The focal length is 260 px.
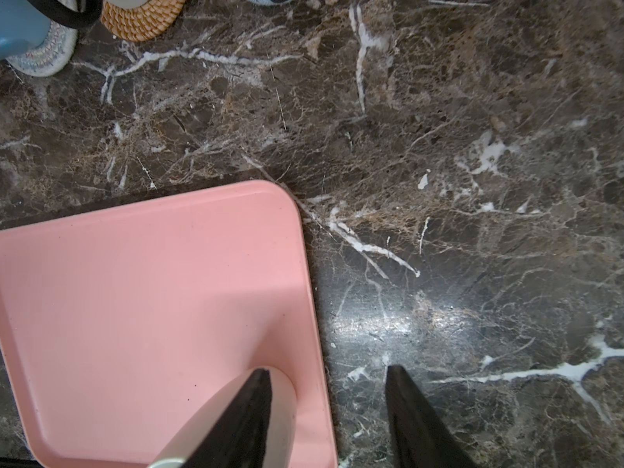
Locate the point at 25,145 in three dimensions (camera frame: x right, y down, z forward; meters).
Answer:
(-0.298, -0.087, 0.296)

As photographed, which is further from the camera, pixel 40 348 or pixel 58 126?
pixel 40 348

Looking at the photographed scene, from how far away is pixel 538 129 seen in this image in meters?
0.169

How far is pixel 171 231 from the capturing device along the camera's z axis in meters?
0.255

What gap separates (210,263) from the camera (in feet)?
0.817

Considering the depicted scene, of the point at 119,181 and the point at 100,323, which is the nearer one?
the point at 119,181

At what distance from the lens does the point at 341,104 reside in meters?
0.202

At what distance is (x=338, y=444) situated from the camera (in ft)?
0.794

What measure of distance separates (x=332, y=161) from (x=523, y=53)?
145 mm

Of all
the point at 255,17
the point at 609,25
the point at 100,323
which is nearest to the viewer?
the point at 609,25

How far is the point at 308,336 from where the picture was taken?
0.760 feet

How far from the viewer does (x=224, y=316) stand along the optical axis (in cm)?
25.3

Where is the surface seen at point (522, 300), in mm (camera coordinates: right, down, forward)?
(156, 46, 185)

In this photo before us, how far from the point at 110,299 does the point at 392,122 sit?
1.048ft

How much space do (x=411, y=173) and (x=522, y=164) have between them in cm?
7.4

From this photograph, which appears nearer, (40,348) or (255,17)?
(255,17)

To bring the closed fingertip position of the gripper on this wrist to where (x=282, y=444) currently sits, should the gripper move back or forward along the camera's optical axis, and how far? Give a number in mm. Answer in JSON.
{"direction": "forward", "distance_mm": 84}

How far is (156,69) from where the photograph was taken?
242 mm

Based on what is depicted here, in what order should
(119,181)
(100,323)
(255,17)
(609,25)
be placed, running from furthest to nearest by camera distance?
(100,323) → (119,181) → (255,17) → (609,25)

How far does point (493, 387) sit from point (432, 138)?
0.187 m

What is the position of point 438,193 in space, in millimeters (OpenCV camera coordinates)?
(96, -29, 191)

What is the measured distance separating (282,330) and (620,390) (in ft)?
0.842

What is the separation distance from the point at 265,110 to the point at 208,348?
213mm

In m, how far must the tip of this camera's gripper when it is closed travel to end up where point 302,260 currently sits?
0.128

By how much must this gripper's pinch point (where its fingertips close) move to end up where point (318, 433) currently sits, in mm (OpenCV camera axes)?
(2, 121, 147)

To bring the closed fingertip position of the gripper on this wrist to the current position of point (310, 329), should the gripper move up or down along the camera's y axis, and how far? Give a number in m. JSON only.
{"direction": "down", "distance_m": 0.028}

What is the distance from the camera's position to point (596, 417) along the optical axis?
0.181 metres
